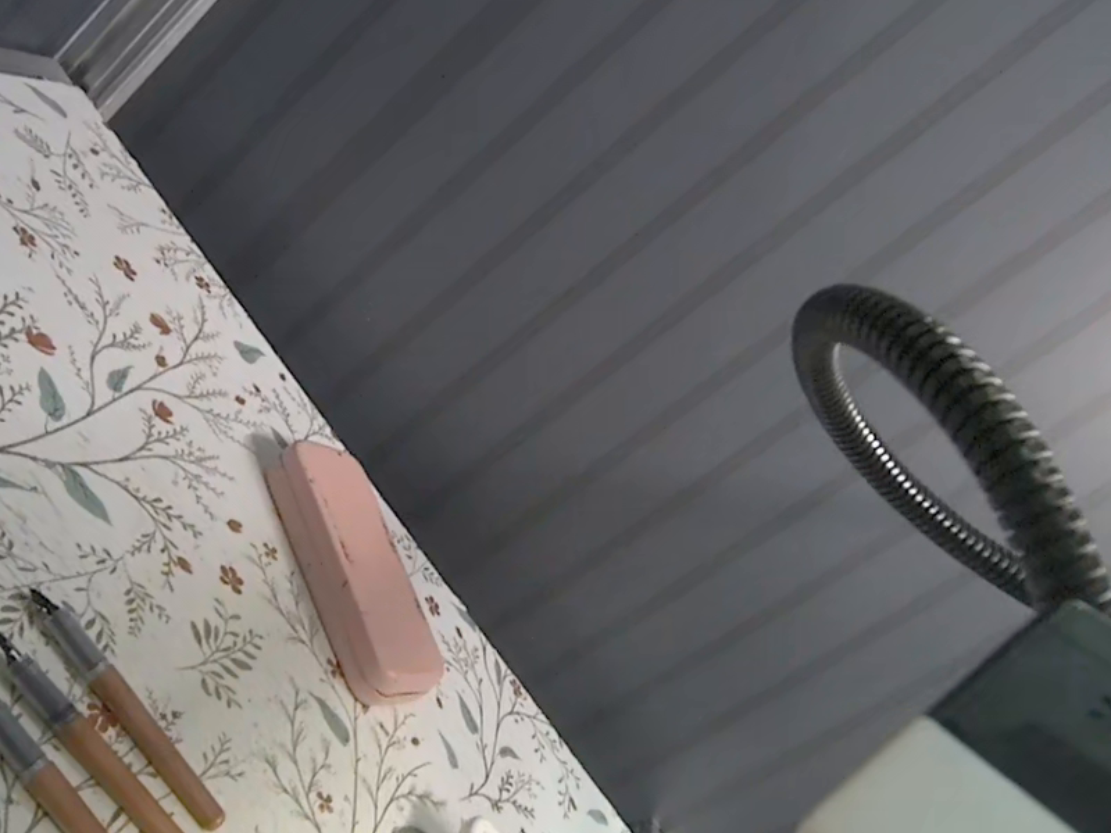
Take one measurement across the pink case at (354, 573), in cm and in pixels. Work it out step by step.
True size ≈ 16.2 cm
Edge pixels: (302, 443), (405, 698)
Apparent size = √((405 - 302)² + (698 - 443)²) = 275 px
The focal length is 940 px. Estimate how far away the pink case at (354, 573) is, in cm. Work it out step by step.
Distance = focal length × true size / apparent size = 940 × 16.2 / 275 = 55.4 cm
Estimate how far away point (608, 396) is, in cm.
71.4
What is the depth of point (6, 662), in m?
0.365
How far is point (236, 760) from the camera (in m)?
0.438
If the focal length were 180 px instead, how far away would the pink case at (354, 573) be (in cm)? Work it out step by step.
Distance = focal length × true size / apparent size = 180 × 16.2 / 275 = 10.6 cm
